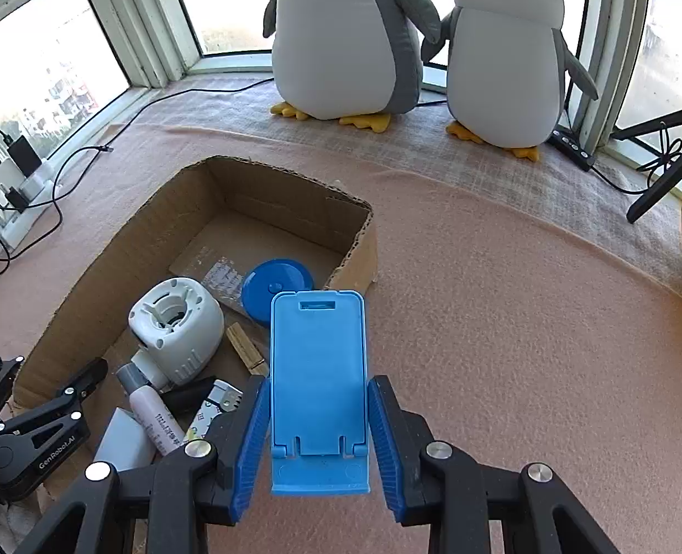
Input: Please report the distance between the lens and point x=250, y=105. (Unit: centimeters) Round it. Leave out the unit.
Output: 42
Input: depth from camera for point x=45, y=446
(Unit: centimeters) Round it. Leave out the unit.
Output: 12
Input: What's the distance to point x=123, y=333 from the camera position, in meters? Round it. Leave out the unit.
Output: 0.24
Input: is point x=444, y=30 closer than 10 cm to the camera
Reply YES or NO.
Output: NO
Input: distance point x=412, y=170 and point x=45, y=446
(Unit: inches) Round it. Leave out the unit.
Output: 14
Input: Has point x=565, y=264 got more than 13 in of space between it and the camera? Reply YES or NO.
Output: NO
